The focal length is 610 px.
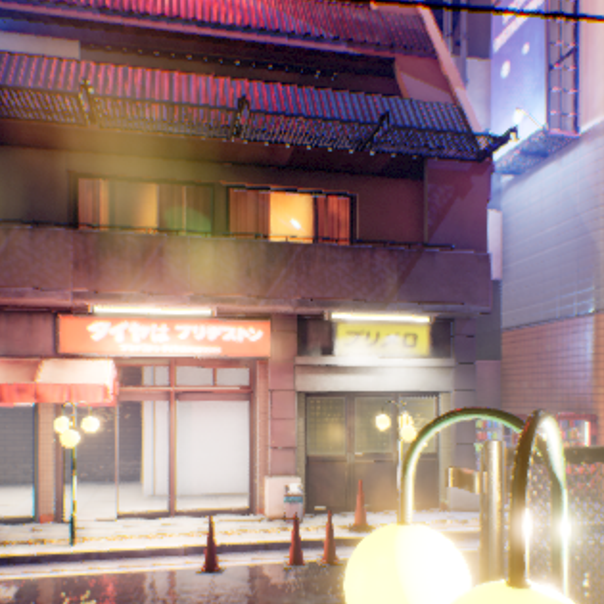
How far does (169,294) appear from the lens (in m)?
11.3

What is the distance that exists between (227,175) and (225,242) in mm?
2179

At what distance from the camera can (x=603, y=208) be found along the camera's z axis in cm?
1505

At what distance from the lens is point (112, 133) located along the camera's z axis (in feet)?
38.8

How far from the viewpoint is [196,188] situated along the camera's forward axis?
43.8 feet

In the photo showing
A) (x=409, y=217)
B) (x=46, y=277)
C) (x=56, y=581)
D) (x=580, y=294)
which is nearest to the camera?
(x=56, y=581)

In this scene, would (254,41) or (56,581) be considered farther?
(254,41)

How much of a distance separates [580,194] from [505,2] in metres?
6.24

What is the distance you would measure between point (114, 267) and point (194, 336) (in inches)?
81.6

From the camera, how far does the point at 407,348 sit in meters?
13.0

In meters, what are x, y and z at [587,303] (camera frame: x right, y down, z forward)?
(6.99, 0.13, 15.10)

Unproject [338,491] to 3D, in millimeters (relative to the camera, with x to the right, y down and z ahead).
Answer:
(768, 4022, 12425)

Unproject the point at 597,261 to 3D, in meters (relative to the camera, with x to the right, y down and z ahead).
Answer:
(7.09, -0.87, 14.97)

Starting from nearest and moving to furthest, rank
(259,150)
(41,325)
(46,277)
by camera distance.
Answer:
(46,277), (41,325), (259,150)

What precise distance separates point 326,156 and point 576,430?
865 centimetres

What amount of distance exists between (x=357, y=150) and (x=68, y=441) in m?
7.57

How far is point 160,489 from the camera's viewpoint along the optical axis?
48.4 feet

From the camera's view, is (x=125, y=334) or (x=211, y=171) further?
(x=211, y=171)

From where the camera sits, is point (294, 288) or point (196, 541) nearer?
point (196, 541)

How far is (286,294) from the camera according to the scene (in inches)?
461

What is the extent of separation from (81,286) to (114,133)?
2928 mm

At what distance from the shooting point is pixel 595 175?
15.3 meters

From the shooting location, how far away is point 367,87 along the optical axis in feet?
53.0
